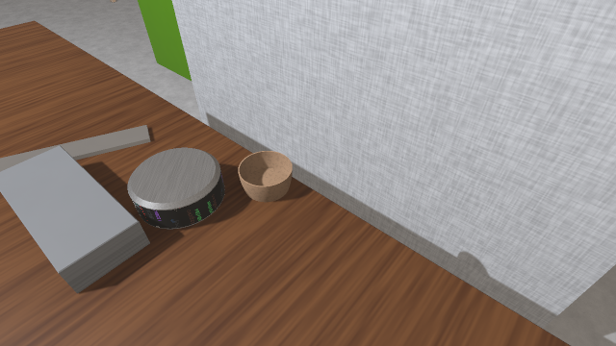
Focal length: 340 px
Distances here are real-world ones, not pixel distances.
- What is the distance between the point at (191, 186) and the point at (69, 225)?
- around 9.9 cm
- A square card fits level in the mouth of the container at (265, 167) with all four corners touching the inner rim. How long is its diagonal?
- around 5.2 cm
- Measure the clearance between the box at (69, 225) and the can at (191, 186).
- around 0.9 cm
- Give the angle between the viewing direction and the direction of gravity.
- around 47 degrees
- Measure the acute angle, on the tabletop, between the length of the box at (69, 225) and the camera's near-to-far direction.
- around 50 degrees
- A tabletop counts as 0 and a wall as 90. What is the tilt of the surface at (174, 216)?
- around 90 degrees
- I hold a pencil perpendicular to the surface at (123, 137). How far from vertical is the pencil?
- around 0 degrees
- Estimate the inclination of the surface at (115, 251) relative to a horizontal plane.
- around 90 degrees
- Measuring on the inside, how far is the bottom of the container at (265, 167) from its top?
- around 2.1 cm
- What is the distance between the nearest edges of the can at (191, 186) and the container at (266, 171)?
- around 1.6 cm
